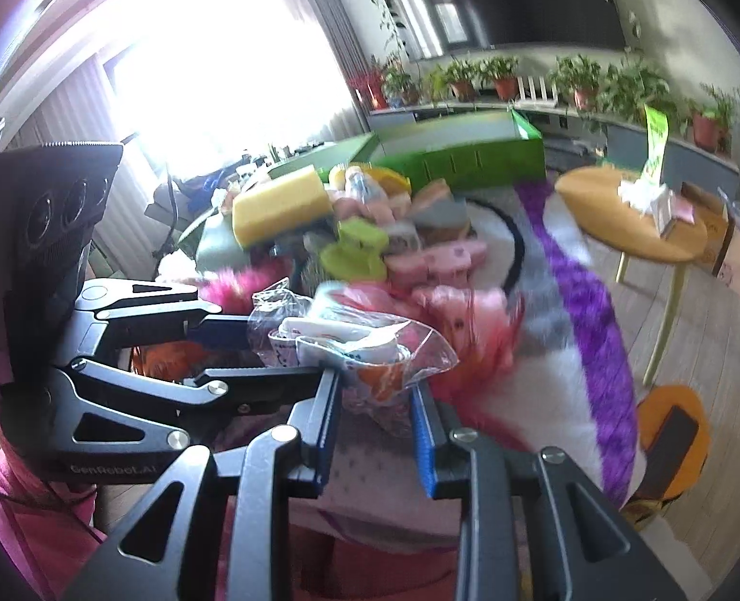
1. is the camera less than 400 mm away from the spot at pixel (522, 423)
yes
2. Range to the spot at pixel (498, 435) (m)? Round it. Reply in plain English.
Seen from the camera, the spot at pixel (498, 435) lies at a depth of 0.15 m.
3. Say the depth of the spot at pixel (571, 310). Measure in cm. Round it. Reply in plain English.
The spot at pixel (571, 310) lies at roughly 19 cm from the camera.
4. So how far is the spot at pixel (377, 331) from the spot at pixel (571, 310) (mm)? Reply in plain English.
The distance of the spot at pixel (377, 331) from the spot at pixel (571, 310) is about 166 mm.
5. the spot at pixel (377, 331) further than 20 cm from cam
no
